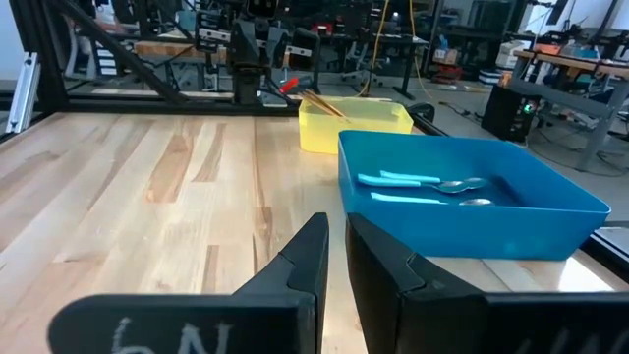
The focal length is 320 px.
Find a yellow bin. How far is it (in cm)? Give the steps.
Pixel: (319, 127)
Opposite edges: (300, 125), (412, 125)
Span in pixels = 412 - 300 = 112 px
Actual span ~ 17.9 cm
Depth = focal length * actual span / span in pixels = 320 * 17.9 / 112 = 51.1 cm
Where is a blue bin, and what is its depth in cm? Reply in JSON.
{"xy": [544, 216], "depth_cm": 29.6}
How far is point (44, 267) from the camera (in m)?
0.271
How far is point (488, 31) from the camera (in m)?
5.056
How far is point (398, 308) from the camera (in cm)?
6.4
